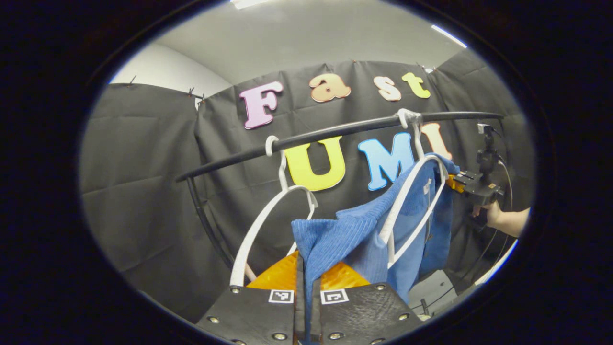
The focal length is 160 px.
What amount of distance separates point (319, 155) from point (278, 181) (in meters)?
0.263

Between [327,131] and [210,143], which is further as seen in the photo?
[210,143]

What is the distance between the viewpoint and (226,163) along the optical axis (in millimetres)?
245

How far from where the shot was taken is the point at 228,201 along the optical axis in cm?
75.0

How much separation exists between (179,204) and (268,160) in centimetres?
55.8

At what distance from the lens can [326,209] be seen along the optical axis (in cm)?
76.7

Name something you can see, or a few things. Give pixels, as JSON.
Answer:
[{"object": "white hanger", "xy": [412, 201]}, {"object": "blue garment", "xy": [357, 235]}]

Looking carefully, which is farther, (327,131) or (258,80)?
(258,80)

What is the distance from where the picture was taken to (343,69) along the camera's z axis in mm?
759

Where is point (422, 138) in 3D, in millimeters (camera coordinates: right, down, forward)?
(760, -271, 751)

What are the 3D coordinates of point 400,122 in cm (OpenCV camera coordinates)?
(14.4, -9.0, 18.8)

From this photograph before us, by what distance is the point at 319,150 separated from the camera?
2.593ft

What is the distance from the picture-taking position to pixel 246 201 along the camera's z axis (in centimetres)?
75.0

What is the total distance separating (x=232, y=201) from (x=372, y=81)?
1209 millimetres

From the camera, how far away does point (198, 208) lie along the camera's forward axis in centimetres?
28.4

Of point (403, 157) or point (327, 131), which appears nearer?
point (327, 131)

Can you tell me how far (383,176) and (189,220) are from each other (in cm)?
108.6

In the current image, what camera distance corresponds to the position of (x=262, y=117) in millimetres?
808
